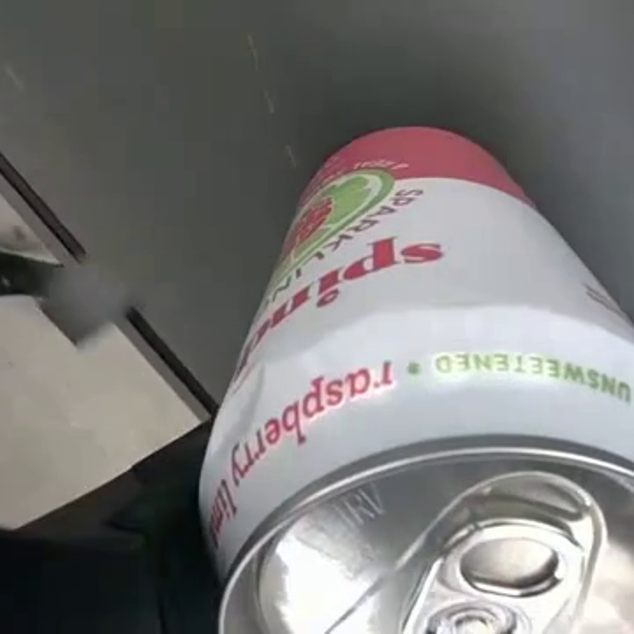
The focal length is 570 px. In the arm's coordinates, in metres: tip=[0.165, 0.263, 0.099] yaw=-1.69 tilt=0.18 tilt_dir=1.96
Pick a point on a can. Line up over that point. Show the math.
Can: at (457, 478)
Where the gripper would land: (437, 416)
Error right in the picture ≈ 0.004 m
Error up in the picture ≈ 0.020 m (as if seen from straight overhead; perspective puts the point's pixel below the landing spot)
Picture right, in the arm's axes = (cos(yaw), sin(yaw)) = (cos(-1.69), sin(-1.69)) = (-0.119, -0.993)
Picture up, in the arm's axes = (-sin(yaw), cos(yaw)) = (0.993, -0.119)
Move = error right · picture right + error up · picture up = 0.004 · (-0.119, -0.993) + 0.020 · (0.993, -0.119) = (0.019, -0.006) m
New position = tip + move = (0.165, 0.263) + (0.019, -0.006) = (0.184, 0.257) m
Length of the move = √(0.019² + (-0.006)²) = 0.01992 m
Lined up already (within 0.02 m)? 0.01992 < 0.02, so yes
